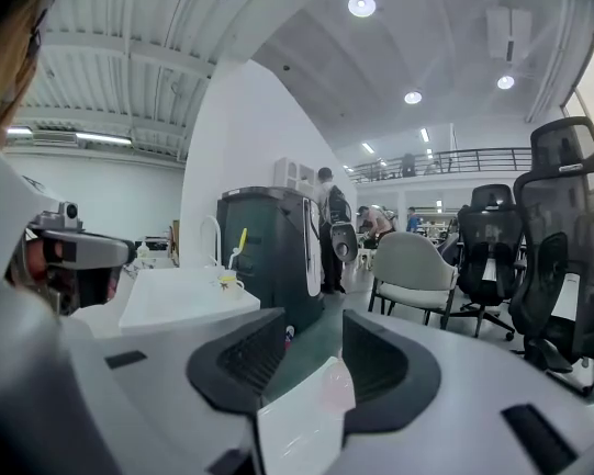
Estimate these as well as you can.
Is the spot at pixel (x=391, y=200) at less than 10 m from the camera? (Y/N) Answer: Y.
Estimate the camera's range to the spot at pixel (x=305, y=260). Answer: Depth: 1.18 m.
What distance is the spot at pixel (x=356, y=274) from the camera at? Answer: 2.84 m.
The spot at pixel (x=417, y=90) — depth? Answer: The depth is 2.87 m.
